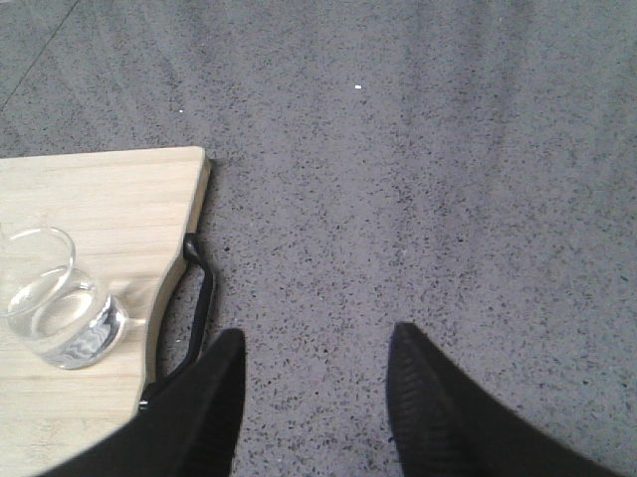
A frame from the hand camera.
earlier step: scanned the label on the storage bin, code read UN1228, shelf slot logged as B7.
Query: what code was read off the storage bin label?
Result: UN1228
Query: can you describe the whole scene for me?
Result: a speckled grey surface fills most of the view and is mostly empty. on the left there's a light wooden board or tray with a black handle on its side and a clear glass container on top. two dark, blurry gripper fingers poke in from the bottom edge.
Query: in the picture how much farther away the spot at x=361, y=148 is than the spot at x=361, y=336
(Unit: centimetres) Use a full sentence.
Result: Seen from the camera, the spot at x=361, y=148 lies further off than the spot at x=361, y=336 by about 10.0cm.
Query: What distance is the grey counter at pixel x=418, y=169 from the camera at? (Unit: centimetres) Use a full sentence.
Result: The camera depth at the grey counter at pixel x=418, y=169 is 34.3cm.
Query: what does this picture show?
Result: a clear glass container on a pale wooden board with a black handle, sitting on a speckled grey surface, with dark gripper fingers at the bottom.
Query: What is the depth value of the spot at x=148, y=45? (Unit: centimetres) Use a full sentence.
Result: The spot at x=148, y=45 lies at roughly 50.4cm from the camera.
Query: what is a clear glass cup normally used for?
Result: it's normally used for holding drinks or other liquids.
